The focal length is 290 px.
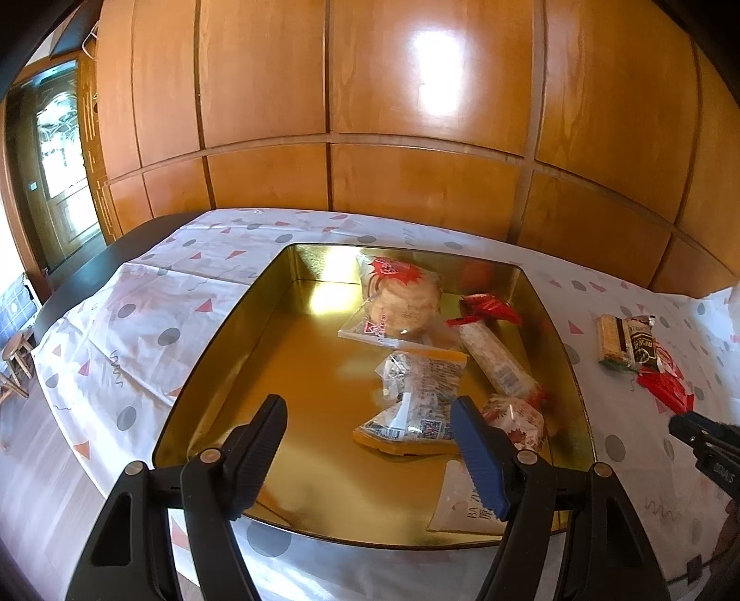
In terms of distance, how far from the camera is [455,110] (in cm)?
37.4

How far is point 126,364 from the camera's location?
9.10 inches

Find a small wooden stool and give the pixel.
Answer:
(16, 352)

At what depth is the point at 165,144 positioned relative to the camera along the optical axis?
0.57 m

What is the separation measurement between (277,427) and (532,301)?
26.0 centimetres

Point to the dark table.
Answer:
(93, 264)

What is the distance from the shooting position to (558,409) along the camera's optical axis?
0.18 metres

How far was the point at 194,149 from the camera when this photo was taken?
561 mm

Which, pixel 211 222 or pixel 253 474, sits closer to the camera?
pixel 253 474

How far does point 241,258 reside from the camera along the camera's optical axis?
15.72 inches

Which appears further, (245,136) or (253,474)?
(245,136)

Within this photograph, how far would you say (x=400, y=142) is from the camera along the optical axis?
17.65 inches

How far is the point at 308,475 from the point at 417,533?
0.08 meters

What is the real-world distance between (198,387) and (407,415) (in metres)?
0.15

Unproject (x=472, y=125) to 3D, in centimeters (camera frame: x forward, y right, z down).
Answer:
(38.2, 18.4, -34.0)

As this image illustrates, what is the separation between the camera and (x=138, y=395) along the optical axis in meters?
0.20

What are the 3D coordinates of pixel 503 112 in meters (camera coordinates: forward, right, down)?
(0.345, 0.234, -0.358)

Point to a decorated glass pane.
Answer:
(58, 153)

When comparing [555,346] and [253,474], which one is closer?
[253,474]

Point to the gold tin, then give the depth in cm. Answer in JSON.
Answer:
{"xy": [296, 333], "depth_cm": 27.7}

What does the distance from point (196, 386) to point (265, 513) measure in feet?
0.33
